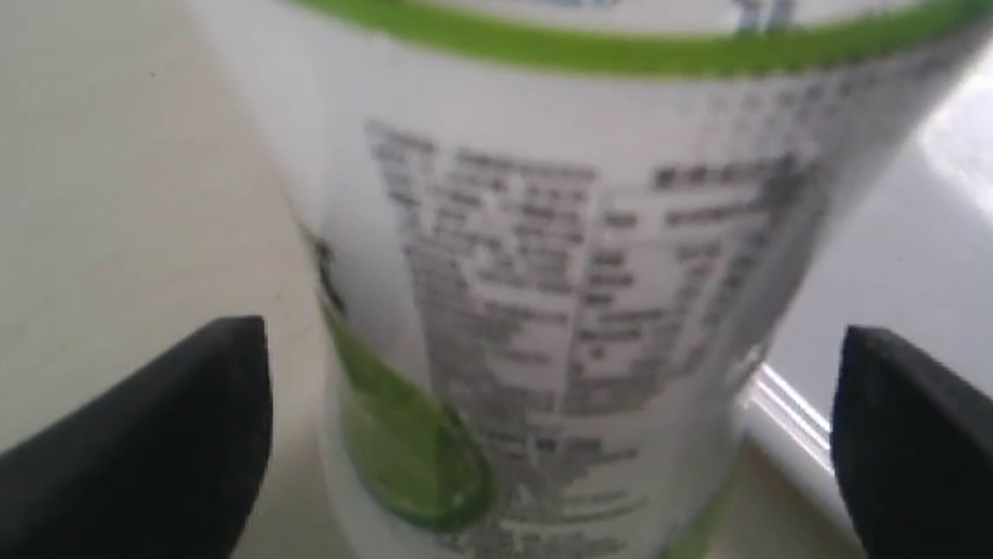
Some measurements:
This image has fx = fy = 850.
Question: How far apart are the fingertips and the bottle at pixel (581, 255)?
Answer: The gap is 0.065 m.

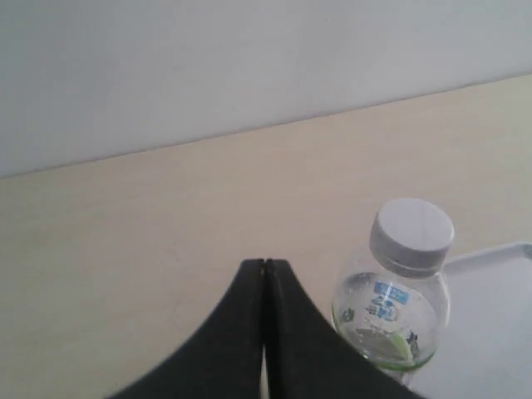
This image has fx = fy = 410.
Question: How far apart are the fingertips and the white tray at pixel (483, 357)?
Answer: The gap is 0.368 m.

